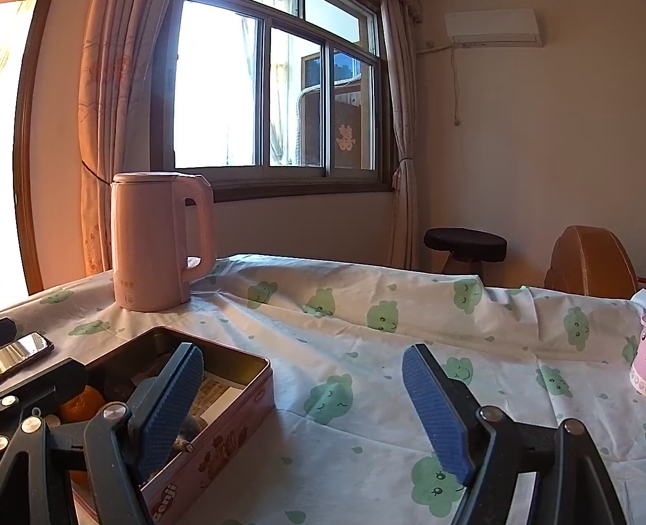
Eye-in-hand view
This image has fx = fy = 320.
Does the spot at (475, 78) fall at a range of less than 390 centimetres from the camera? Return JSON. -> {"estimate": true}
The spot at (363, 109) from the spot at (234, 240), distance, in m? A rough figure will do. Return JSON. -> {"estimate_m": 1.51}
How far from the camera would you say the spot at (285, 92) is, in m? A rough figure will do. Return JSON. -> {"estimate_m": 1.61}
